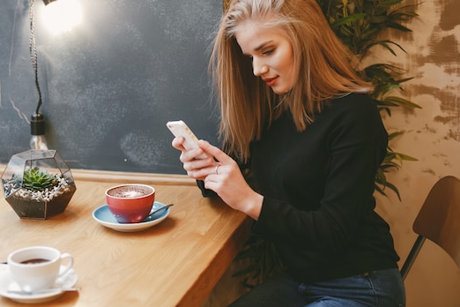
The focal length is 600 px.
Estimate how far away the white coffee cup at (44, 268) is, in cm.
105.9
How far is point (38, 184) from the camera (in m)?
1.48
